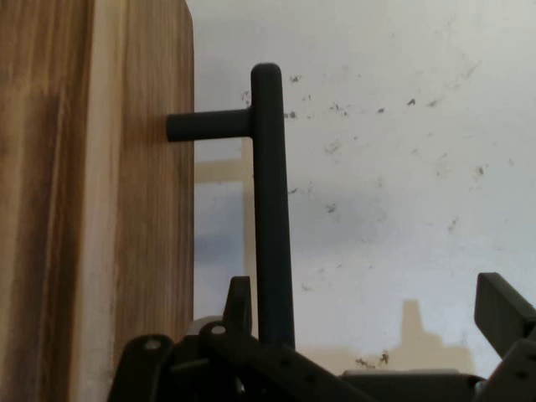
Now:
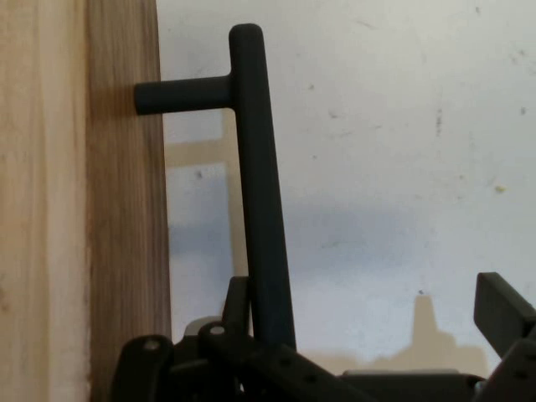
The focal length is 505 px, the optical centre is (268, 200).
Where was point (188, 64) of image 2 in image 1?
[458, 60]
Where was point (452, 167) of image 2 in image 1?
out of view
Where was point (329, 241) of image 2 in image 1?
out of view
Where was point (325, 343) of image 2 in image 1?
out of view
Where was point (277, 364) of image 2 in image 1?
on the gripper
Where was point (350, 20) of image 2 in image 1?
out of view
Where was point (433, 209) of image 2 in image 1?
out of view
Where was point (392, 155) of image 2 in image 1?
out of view
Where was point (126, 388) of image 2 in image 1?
on the gripper
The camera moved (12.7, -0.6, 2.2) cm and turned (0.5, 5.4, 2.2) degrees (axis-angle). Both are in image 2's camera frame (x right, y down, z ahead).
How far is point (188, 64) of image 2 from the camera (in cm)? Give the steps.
Match in image 1: (458, 60)
Lens distortion: small
Without the rotation = (458, 60) rotated by (-0.5, -5.4, -2.2) degrees = (400, 63)
Disparity in x = 400 - 188 = 212 px
Pixels from centre = 400 - 268 = 132 px
Depth = (focal length * move right - pixels from centre * move ahead) / disparity = (505 * 12.7 - 132 * 2.2) / 212 = (6413.5 - 290.4) / 212 = 6123.1 / 212 = 28.9 cm
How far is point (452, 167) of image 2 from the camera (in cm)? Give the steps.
Match in image 1: out of view, so can't triangulate
Depth by eye: about 26.7 cm
